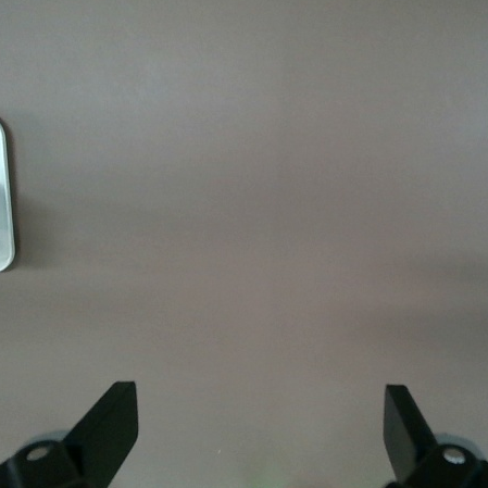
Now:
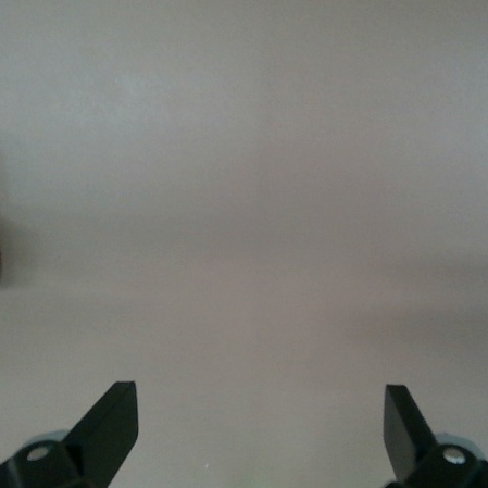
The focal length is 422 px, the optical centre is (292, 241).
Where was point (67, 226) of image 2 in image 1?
[86, 208]
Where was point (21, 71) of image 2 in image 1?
[43, 50]
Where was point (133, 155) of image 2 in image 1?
[153, 138]
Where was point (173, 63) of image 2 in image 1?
[195, 45]
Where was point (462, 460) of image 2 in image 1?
on the gripper
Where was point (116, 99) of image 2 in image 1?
[138, 80]
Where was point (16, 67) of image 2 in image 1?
[38, 47]
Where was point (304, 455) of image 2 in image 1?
[317, 444]
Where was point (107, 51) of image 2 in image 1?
[129, 31]
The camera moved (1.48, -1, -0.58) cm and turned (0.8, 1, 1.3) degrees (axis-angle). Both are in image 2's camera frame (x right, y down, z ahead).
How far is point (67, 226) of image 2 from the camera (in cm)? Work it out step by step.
In image 1: (86, 208)
Lens distortion: small
With the camera's turn undone = (86, 208) rotated by (-0.8, -1, -1.3) degrees = (76, 218)
Parallax in x = 76 - 67 = 9 px, too small to triangulate
Estimated depth: about 57.2 cm
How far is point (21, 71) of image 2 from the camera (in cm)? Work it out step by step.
In image 1: (43, 50)
Lens distortion: small
With the camera's turn undone = (43, 50) rotated by (-0.8, -1, -1.3) degrees = (30, 61)
Parallax in y = 61 - 71 = -10 px
Pixels from centre = 61 - 241 = -180 px
Depth = (focal length * move down - pixels from centre * move ahead) / parallax = (422 * (-1) - (-180) * (-0.58)) / (-10) = (-422 - 104.4) / (-10) = -526.4 / (-10) = 52.6 cm
